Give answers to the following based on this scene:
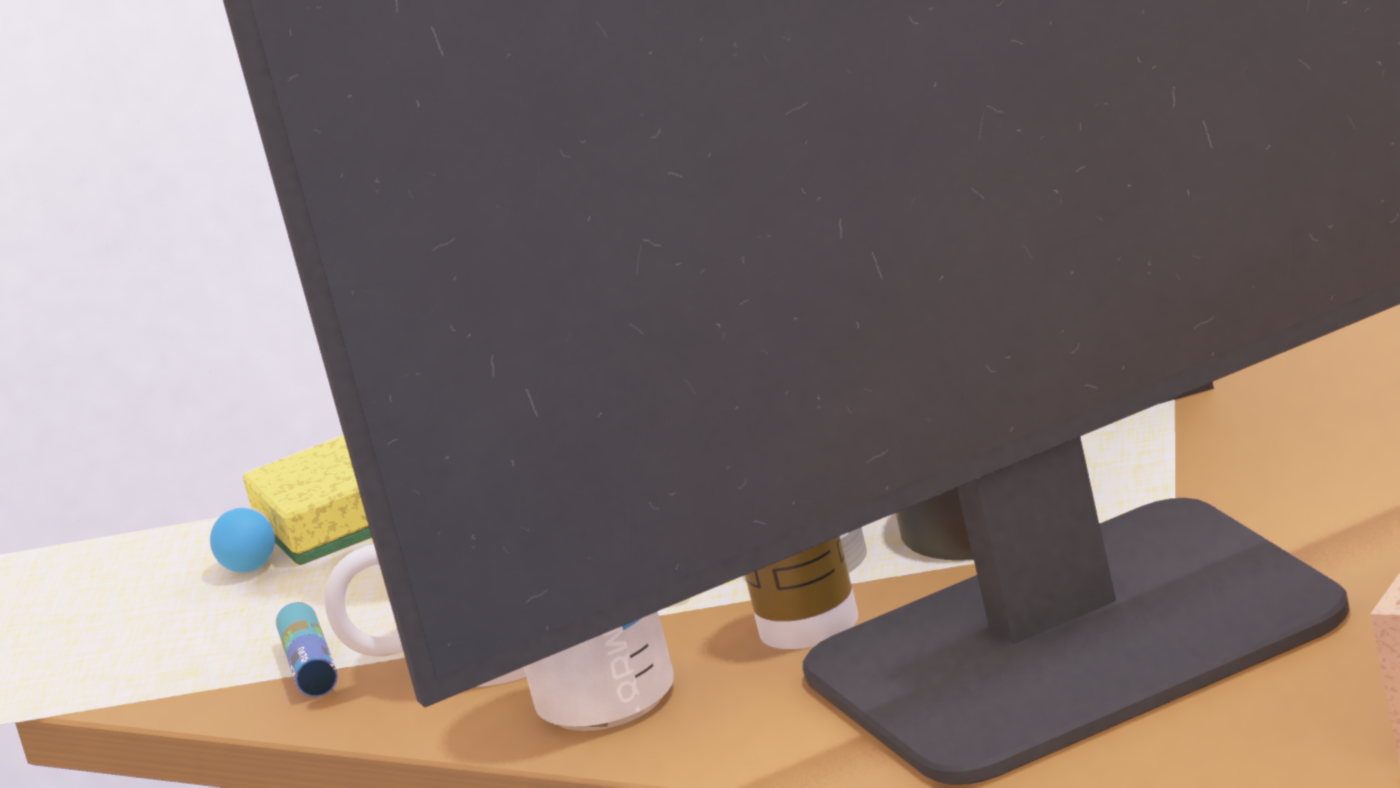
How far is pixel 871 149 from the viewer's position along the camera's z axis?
2.369 meters

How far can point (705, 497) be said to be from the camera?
93.89 inches

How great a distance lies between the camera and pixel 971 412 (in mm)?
2430

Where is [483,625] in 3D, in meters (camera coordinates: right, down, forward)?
(-0.095, 0.101, 2.357)

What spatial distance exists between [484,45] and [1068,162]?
0.293 metres

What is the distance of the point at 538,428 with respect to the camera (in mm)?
2340

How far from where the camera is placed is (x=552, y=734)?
8.308 ft

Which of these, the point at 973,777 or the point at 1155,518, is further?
the point at 1155,518

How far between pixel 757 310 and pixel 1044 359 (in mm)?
149

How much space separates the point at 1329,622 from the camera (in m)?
2.447

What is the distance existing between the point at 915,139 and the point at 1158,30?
0.126m

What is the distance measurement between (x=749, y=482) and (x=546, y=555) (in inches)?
3.93

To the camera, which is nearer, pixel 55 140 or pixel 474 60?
pixel 474 60

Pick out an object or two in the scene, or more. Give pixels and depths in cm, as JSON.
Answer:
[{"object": "battery", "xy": [306, 649], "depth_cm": 262.5}]

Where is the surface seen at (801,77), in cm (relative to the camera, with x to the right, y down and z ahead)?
(4.4, -13.8, 234.4)

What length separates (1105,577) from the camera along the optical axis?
8.194ft

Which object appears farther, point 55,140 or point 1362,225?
point 55,140

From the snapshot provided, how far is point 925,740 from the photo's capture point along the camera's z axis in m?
2.422
